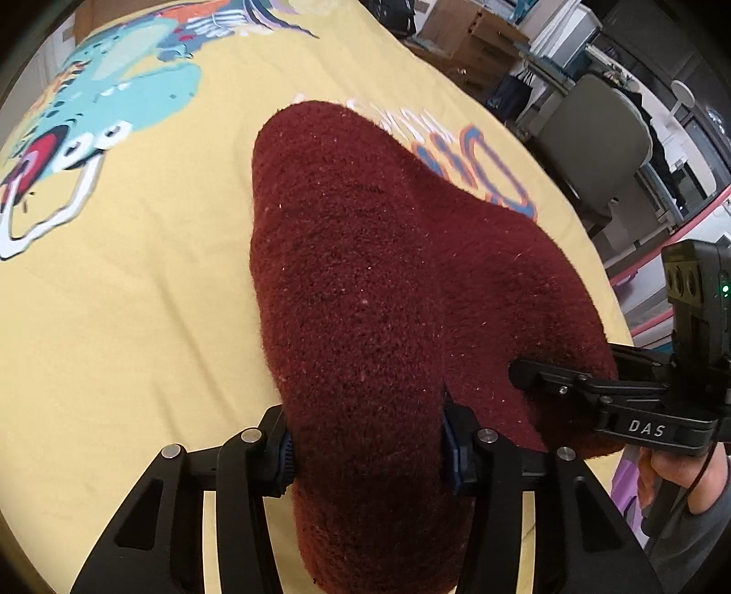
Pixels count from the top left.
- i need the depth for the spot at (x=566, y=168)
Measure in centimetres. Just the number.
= 79.2
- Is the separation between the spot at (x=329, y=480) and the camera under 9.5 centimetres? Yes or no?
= Yes
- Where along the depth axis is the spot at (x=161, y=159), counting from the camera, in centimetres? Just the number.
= 21.7
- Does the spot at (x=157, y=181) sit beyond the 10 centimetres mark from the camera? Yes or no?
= Yes
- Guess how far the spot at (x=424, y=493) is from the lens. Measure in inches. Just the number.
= 2.7
